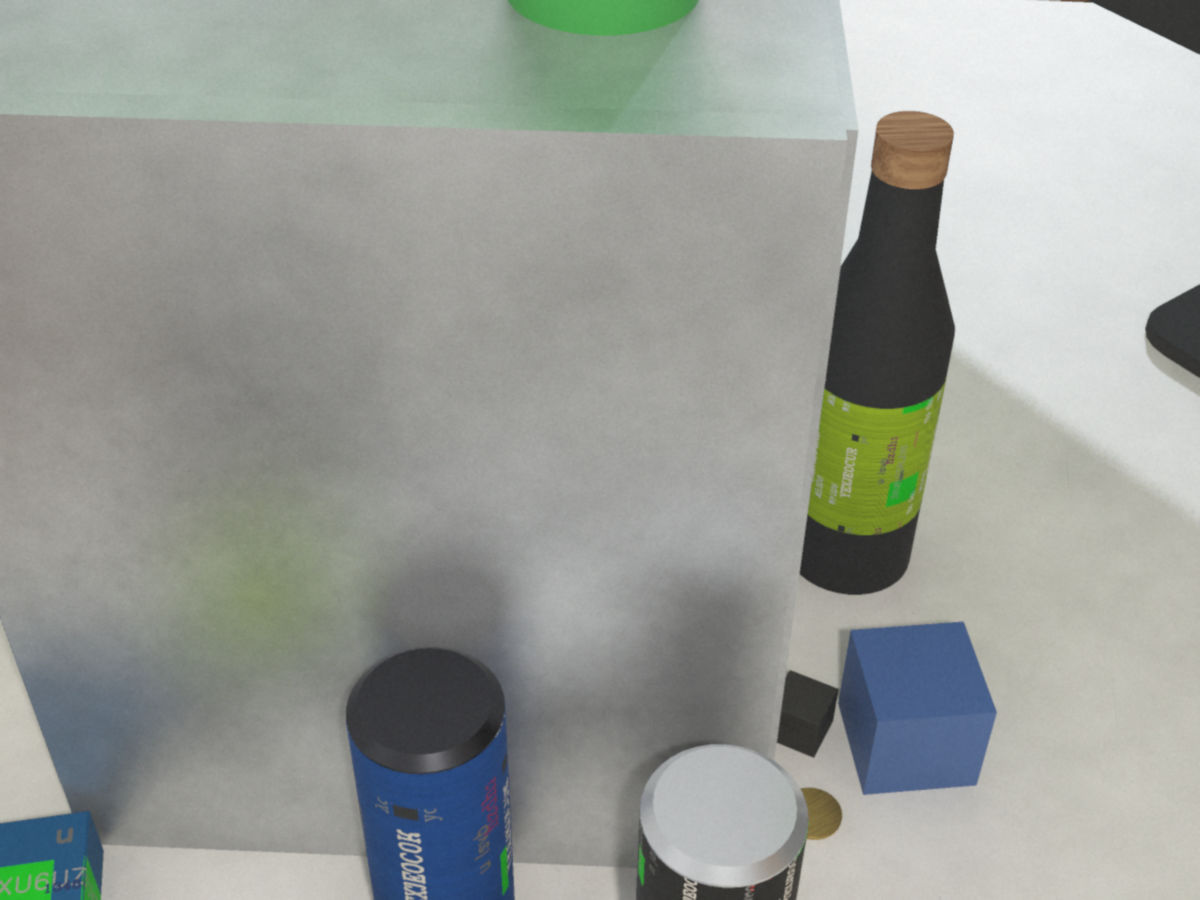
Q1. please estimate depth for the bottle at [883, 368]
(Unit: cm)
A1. 65.6 centimeters

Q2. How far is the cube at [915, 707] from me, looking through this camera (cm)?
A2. 63.6 centimeters

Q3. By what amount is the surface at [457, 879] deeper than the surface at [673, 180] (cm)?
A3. 13.4 centimeters

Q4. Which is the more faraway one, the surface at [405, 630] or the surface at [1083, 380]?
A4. the surface at [1083, 380]

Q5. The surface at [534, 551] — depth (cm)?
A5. 51.7 centimeters

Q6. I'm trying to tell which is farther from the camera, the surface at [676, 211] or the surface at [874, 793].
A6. the surface at [874, 793]

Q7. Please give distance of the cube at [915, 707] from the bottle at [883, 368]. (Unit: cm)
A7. 13.8 centimeters

